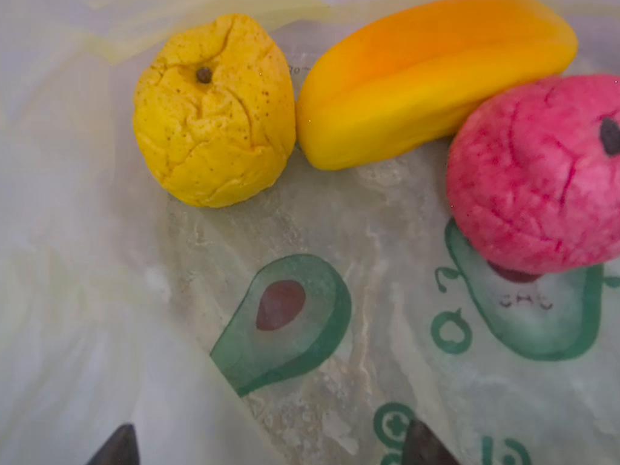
Operator: If you reflected this image in a mirror held along its bottom edge, would the reflection show the lemon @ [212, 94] to the right or left of the long yellow fruit @ [394, 89]?
[A] left [B] right
Robot: A
Operator: Which side of the lemon is the long yellow fruit @ [394, 89] on, left or right?
[A] right [B] left
Robot: A
